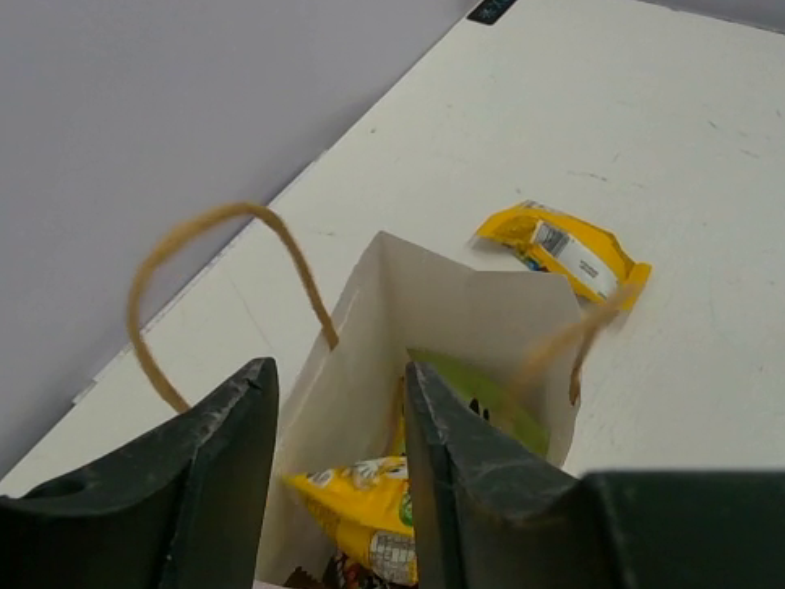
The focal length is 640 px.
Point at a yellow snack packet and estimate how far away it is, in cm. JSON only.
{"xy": [555, 240], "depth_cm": 48.1}
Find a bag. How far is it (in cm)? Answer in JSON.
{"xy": [407, 297], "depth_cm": 27.7}
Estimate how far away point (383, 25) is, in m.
0.61
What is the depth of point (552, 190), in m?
0.55
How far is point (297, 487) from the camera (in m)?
0.23
